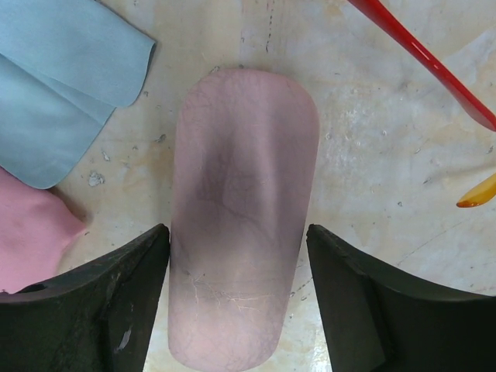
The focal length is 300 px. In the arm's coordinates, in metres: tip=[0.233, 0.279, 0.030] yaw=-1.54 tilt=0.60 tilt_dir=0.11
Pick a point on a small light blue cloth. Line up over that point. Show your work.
Small light blue cloth: pixel (74, 61)
Going straight down, the gripper lands at: (240, 229)
Gap right in the picture ~ -0.080 m
Gap up in the picture ~ 0.077 m
Picture right, in the arm's axes = (cos(yaw), sin(yaw)) = (cos(-1.54), sin(-1.54)) = (0.031, -1.000)
Picture up, in the arm's axes = (-sin(yaw), cos(yaw)) = (1.000, 0.031)
Move = gap right * picture right + gap up * picture up = -0.080 * (0.031, -1.000) + 0.077 * (1.000, 0.031) = (0.075, 0.082) m
New position = tip + move = (0.233, 0.279) + (0.075, 0.082) = (0.308, 0.361) m
Length of the move = sqrt(0.075**2 + 0.082**2) = 0.111 m
Lined up already (within 0.02 m)? 0.111 >= 0.02, so no
